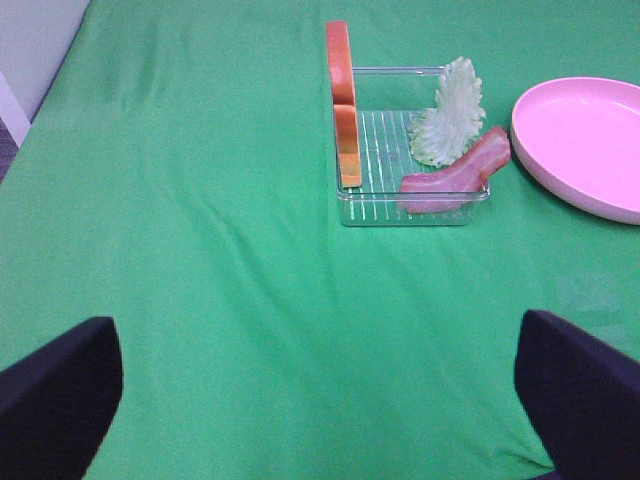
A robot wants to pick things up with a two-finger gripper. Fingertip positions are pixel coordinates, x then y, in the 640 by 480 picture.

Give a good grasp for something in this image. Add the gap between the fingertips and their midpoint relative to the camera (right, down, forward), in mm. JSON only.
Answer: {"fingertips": [[429, 171], [530, 180]], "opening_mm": 88, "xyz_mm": [144, -38, 441]}

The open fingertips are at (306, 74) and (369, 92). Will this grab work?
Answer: Yes

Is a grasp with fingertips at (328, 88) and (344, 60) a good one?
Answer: No

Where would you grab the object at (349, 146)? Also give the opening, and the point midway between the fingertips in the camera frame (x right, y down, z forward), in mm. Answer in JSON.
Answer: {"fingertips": [[315, 91], [362, 87]], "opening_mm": 42, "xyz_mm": [19, -113, 434]}

